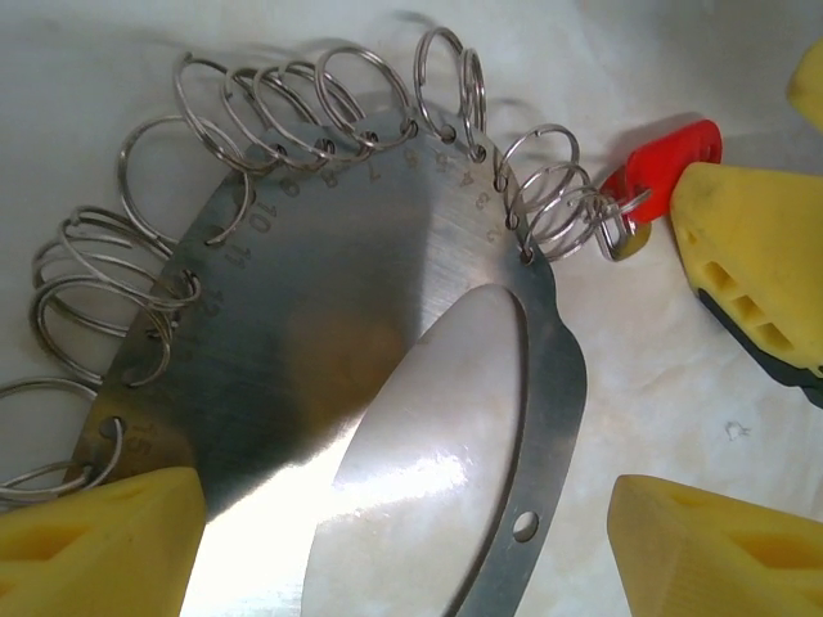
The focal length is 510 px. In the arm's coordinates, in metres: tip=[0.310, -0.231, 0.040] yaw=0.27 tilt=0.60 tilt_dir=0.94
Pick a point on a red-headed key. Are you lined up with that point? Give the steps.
Red-headed key: at (662, 154)
Where the gripper would land if lowered vertically: (351, 450)
Error right in the image: about 0.088 m
Error up in the image: about 0.074 m
Image right, in the arm's axes = (cos(yaw), sin(yaw)) = (cos(0.27), sin(0.27)) = (0.964, 0.267)
Image up, in the arm's axes = (-sin(yaw), cos(yaw)) = (-0.267, 0.964)
Move = error right * image right + error up * image up = 0.088 * (0.964, 0.267) + 0.074 * (-0.267, 0.964) = (0.065, 0.095) m
Target = tip + move = (0.310, -0.231) + (0.065, 0.095) = (0.375, -0.136) m
Distance to move = sqrt(0.065^2 + 0.095^2) = 0.115 m
Lined up (within 0.02 m)? 0.115 >= 0.02, so no
